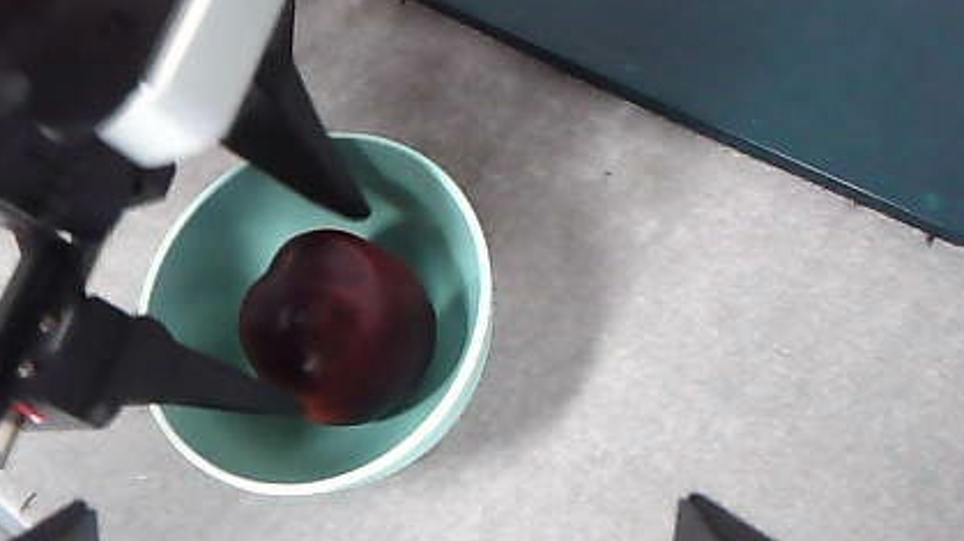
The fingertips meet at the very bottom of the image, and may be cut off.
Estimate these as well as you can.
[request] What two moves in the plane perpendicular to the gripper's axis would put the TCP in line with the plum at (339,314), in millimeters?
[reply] 15 to the left, then 48 down
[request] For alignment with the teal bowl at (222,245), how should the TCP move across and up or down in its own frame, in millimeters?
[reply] 56 to the left, then 43 down
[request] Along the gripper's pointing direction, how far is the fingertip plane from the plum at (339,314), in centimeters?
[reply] 17.9
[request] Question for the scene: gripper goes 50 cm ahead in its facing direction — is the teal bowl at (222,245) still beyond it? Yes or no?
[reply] no
